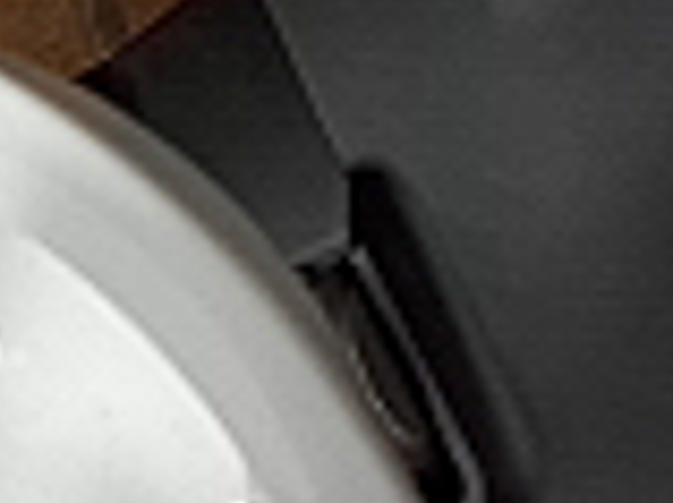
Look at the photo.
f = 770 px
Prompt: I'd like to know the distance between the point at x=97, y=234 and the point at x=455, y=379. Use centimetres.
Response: 38.6 centimetres

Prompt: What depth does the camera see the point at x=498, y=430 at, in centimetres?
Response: 46.9 centimetres

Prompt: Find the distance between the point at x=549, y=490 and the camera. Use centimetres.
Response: 46.8 centimetres

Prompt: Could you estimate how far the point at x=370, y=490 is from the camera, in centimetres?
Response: 11.2 centimetres

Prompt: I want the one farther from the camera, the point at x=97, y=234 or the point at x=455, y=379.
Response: The point at x=455, y=379

